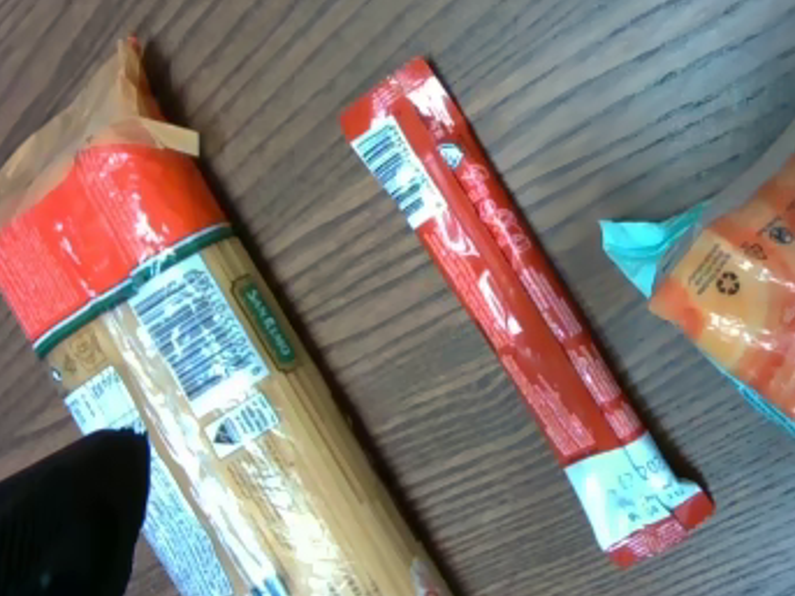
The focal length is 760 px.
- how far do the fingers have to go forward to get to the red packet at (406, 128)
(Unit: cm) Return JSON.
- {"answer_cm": 13.6}
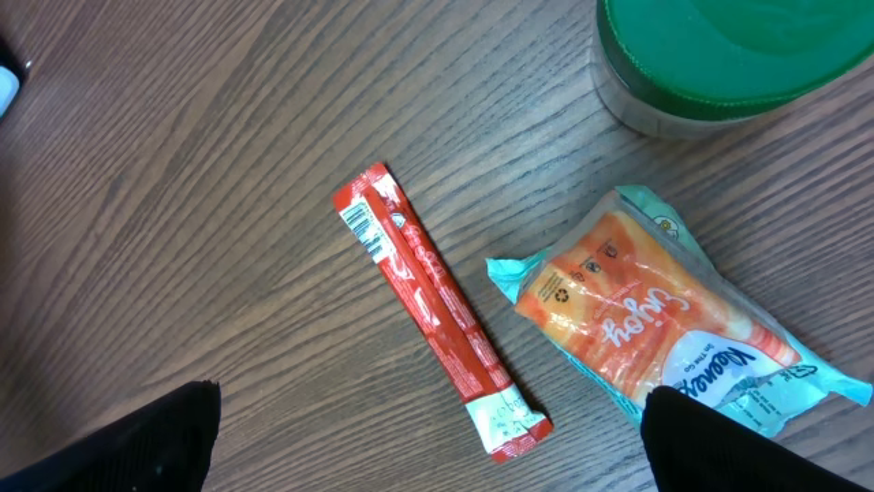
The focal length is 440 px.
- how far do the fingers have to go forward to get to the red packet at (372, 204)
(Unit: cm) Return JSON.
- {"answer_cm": 13.6}
